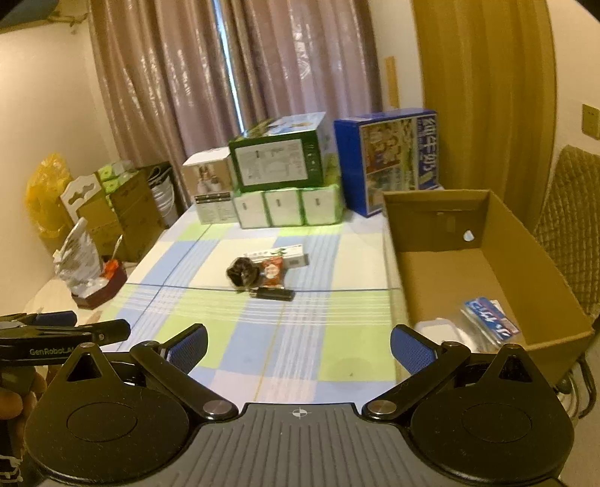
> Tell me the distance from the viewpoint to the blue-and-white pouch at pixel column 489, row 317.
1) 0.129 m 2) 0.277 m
2
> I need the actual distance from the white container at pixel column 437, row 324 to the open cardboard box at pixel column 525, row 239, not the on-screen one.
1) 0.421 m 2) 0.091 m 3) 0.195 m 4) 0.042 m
3
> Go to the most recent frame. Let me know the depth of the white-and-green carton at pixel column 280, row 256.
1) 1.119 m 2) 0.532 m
2
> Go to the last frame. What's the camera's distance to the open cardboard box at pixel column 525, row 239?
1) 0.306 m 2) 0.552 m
1
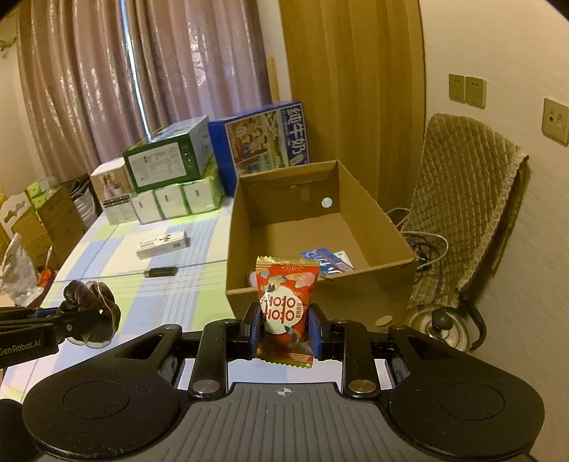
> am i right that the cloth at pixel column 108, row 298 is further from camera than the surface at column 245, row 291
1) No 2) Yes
1
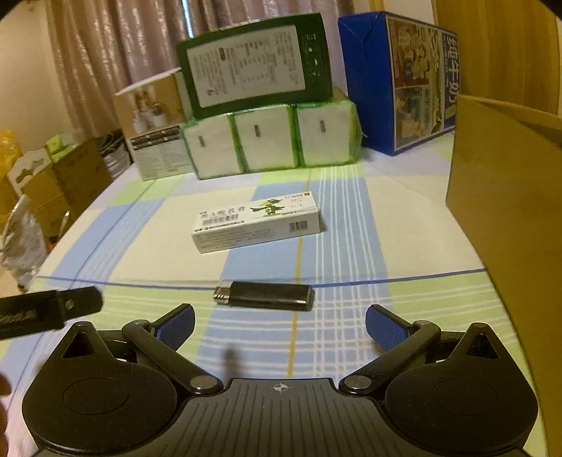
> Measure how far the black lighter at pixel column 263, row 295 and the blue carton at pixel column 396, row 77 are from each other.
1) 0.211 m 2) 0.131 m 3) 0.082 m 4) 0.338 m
4
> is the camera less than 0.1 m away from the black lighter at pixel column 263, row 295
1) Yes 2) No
2
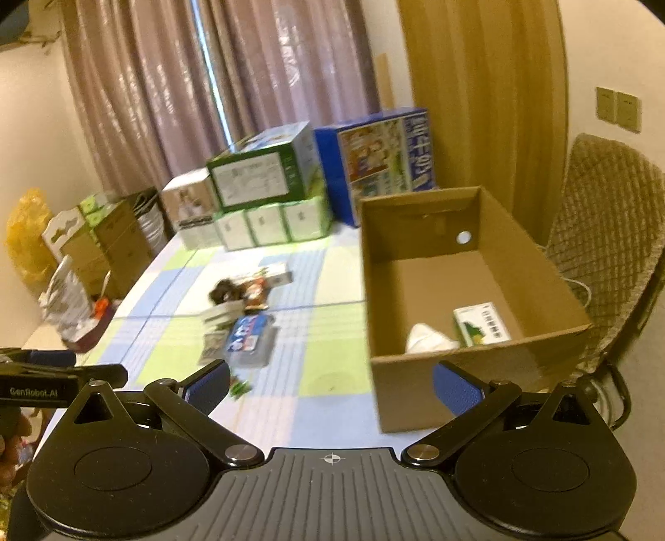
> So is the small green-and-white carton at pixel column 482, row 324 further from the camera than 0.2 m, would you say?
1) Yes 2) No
1
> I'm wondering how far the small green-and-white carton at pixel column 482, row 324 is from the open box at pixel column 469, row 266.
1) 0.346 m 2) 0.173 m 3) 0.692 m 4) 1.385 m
2
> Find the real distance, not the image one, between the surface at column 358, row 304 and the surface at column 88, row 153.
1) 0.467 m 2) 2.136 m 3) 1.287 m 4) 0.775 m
2
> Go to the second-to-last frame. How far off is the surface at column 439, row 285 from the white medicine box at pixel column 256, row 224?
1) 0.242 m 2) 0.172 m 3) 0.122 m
2
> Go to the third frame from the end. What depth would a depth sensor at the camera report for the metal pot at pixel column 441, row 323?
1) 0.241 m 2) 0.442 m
2
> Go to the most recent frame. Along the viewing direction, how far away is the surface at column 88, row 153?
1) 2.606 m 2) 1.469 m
2
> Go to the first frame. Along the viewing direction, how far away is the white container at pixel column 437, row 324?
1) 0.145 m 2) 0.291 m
2
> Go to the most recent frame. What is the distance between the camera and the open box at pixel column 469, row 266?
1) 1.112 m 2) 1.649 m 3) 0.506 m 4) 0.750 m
3
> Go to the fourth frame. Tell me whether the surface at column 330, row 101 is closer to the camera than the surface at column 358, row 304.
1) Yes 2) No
2
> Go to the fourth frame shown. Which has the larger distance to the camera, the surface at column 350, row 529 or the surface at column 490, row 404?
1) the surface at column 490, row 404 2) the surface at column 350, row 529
1
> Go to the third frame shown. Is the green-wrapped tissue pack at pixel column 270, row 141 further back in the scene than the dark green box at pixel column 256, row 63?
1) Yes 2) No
1
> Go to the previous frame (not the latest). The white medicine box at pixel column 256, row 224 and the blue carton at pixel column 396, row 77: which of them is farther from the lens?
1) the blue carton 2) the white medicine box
1
